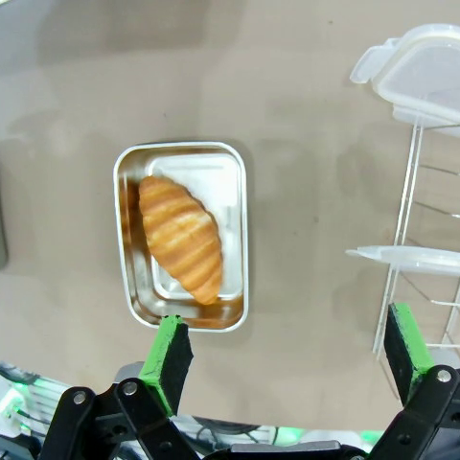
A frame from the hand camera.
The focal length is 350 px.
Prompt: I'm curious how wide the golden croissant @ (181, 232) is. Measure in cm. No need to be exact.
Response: About 7 centimeters.

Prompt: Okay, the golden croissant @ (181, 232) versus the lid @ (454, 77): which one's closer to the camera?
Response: the lid

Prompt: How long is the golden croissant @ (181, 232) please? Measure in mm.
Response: I'd guess 122 millimeters.

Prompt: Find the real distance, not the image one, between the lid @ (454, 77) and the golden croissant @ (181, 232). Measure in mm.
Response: I'd say 275 millimeters.

